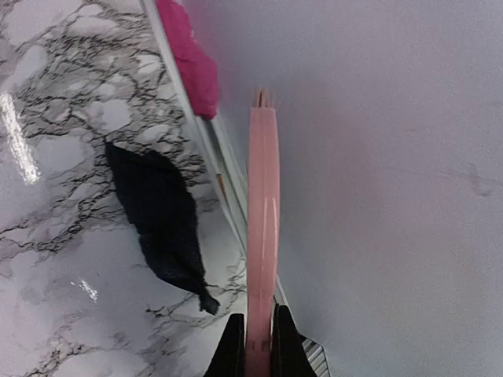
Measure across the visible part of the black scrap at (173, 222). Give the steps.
Real span ≈ 4.8 cm
Endpoints: (138, 238), (196, 212)
Span in the image = √((196 − 138)² + (238 − 212)²) = 64 px
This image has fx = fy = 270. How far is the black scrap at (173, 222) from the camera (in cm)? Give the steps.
Distance = focal length × real span / span in the image = 270 × 4.8 / 64 = 20.2 cm
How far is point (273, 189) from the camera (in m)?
0.081
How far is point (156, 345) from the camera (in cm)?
19.0
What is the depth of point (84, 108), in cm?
15.1
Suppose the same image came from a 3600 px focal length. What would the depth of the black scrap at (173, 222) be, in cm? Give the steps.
Distance = focal length × real span / span in the image = 3600 × 4.8 / 64 = 270.0 cm
